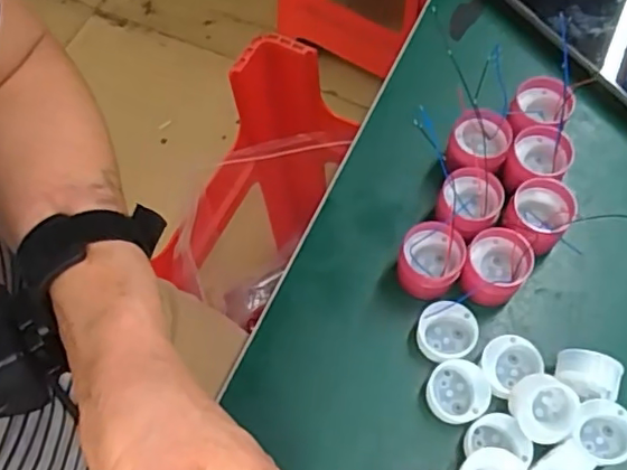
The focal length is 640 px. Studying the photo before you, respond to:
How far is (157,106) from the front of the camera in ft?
4.132

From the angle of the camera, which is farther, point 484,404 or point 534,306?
point 534,306

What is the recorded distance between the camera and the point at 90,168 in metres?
0.311

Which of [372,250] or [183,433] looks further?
[372,250]

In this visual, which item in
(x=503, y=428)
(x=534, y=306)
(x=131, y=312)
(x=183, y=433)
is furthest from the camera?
(x=534, y=306)

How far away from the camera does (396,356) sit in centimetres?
31.4

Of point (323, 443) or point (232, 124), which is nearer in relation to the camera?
point (323, 443)

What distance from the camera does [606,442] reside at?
0.289 m

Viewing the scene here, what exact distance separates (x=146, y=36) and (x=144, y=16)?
0.161ft

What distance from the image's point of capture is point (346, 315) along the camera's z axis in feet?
1.063

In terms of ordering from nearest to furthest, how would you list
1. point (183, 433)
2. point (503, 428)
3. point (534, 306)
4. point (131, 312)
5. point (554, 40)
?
point (183, 433), point (131, 312), point (503, 428), point (534, 306), point (554, 40)

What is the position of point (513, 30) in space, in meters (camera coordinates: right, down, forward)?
(0.119, -0.122, 0.388)

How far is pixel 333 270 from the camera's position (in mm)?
332

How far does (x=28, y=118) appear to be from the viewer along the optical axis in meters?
0.313

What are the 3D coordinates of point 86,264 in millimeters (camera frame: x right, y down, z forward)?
(-98, 13, 275)

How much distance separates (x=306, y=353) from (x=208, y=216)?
0.504 meters

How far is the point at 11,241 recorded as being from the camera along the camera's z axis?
333 mm

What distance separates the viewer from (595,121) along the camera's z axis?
14.42 inches

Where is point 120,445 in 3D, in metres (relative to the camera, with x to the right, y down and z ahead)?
(-0.066, 0.072, 0.218)

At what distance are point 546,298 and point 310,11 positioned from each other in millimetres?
938

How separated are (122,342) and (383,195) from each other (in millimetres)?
159

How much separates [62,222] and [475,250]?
0.637 ft

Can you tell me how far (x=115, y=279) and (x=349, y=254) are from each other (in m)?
0.122
